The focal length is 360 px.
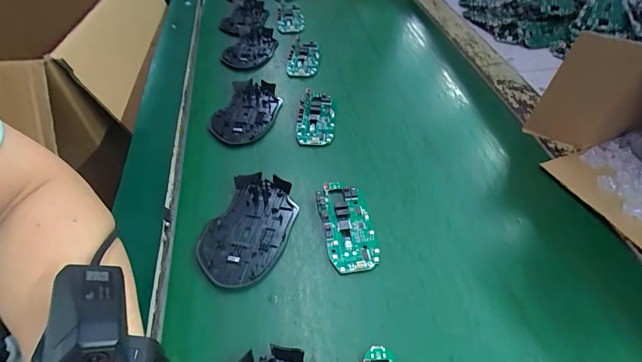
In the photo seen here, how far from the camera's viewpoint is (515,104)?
0.443 m

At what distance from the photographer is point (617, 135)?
0.390 metres

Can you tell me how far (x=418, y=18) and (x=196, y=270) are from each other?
45.7 centimetres

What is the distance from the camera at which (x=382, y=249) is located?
0.319 meters

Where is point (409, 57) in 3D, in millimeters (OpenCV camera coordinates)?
(136, -189, 551)

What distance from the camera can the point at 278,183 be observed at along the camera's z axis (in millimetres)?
353

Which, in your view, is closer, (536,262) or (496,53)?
(536,262)

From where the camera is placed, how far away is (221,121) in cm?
41.2

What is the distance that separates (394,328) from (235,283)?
0.131 metres

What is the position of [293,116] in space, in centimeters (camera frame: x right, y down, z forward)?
(-3.2, -7.5, 42.1)

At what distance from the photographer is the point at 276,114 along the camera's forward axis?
42.0 cm

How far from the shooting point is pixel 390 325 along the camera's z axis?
0.918 feet

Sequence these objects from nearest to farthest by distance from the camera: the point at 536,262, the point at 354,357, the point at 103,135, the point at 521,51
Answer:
the point at 354,357
the point at 536,262
the point at 103,135
the point at 521,51

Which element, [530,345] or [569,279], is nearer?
[530,345]

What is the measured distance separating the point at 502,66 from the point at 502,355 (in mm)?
379

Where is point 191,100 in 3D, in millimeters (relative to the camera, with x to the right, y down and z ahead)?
(-160, -99, 443)

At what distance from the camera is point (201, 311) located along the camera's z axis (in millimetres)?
278

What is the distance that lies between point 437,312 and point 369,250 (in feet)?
0.239

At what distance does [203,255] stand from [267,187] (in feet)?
0.286

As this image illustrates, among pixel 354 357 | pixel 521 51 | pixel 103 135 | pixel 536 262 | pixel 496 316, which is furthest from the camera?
pixel 521 51

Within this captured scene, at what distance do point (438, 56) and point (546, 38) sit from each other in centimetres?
15.6

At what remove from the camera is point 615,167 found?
1.205 ft
